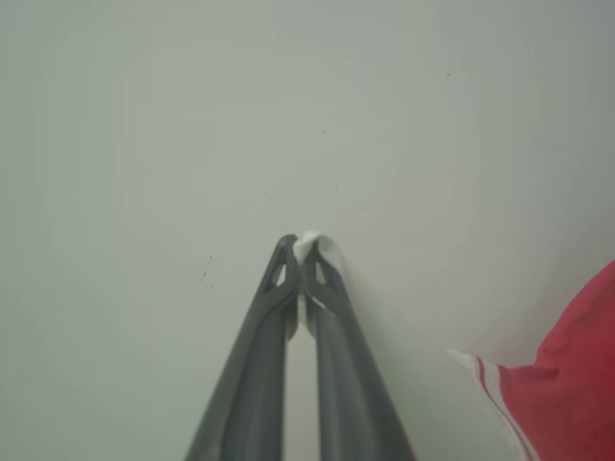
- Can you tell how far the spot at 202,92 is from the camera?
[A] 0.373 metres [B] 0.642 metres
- A
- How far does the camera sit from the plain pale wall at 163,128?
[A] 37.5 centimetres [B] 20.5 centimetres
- A
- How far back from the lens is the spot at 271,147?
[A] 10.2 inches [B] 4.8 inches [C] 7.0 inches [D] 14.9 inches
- D
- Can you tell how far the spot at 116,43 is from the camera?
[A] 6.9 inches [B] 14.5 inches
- B
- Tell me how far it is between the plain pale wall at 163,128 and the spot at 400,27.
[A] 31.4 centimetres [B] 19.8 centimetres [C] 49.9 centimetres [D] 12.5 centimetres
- A
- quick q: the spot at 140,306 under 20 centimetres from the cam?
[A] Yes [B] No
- B
